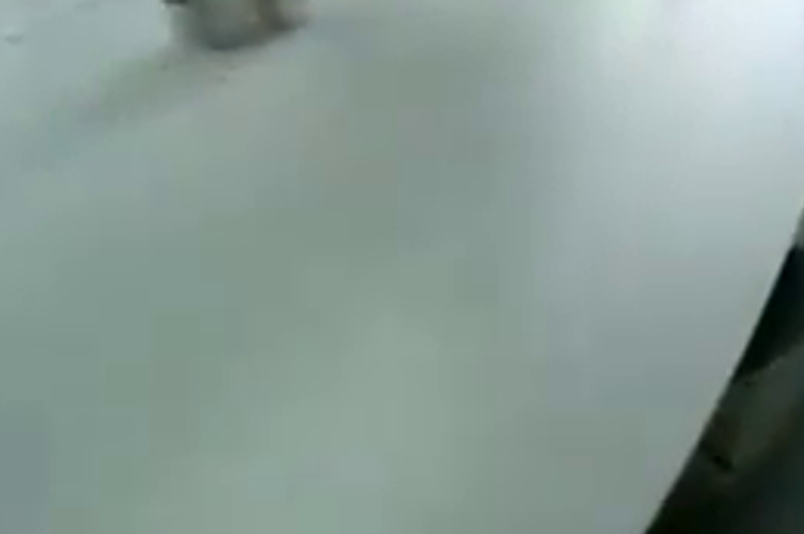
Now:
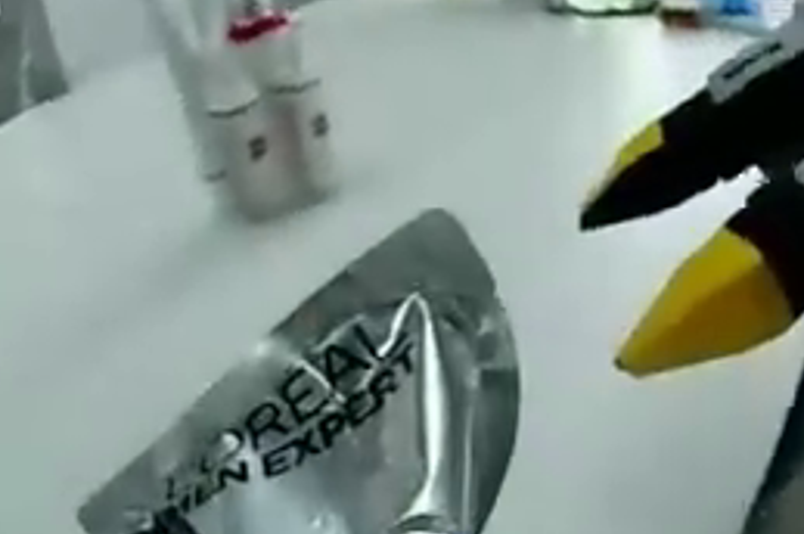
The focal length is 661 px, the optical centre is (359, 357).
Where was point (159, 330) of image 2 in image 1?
[108, 155]
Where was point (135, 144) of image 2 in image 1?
out of view
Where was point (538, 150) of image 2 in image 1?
[522, 6]
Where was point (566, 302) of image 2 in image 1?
[542, 149]
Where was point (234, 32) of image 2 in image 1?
out of view
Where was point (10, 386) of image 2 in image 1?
out of view
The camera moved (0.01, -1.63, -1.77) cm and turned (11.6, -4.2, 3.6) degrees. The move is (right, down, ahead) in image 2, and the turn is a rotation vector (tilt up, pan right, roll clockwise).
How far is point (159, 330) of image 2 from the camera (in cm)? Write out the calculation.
Match in image 1: (108, 155)
Lens distortion: too large to triangulate
Estimated depth ~ 35.2 cm
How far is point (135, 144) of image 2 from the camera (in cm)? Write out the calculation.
Match in image 1: out of view, so can't triangulate
Estimated depth ~ 66.8 cm
